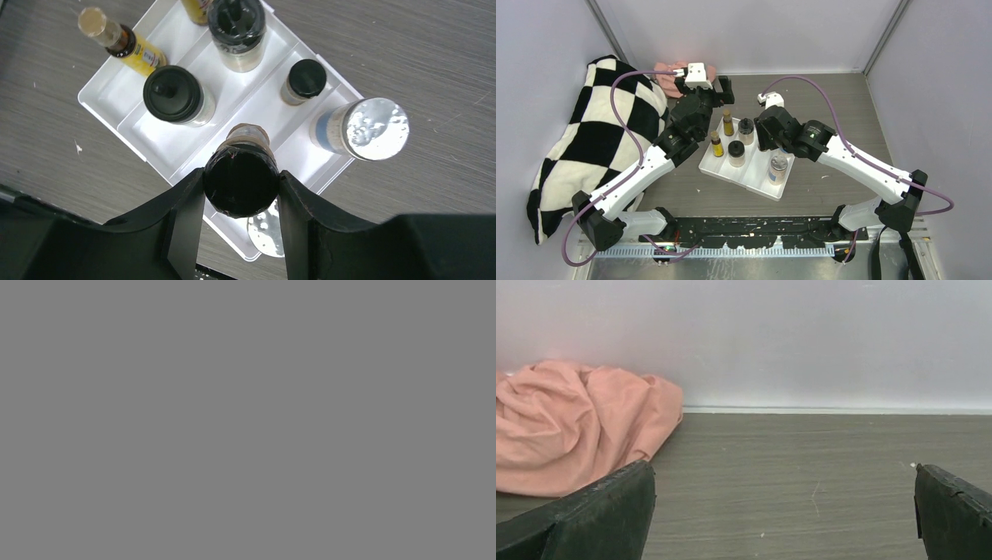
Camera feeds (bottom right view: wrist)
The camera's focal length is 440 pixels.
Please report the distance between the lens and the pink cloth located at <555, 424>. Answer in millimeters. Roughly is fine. The depth is 531 mm.
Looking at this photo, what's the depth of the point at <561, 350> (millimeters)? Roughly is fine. I'd estimate 622 mm.
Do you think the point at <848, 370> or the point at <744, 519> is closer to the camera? The point at <744, 519>.
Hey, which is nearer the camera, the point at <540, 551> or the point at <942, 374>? The point at <540, 551> is closer to the camera.
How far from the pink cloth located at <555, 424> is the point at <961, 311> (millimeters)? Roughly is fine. They're about 561 mm apart.
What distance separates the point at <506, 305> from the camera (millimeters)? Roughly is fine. 570 mm, roughly.
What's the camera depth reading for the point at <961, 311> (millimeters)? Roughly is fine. Roughly 605 mm from the viewpoint.
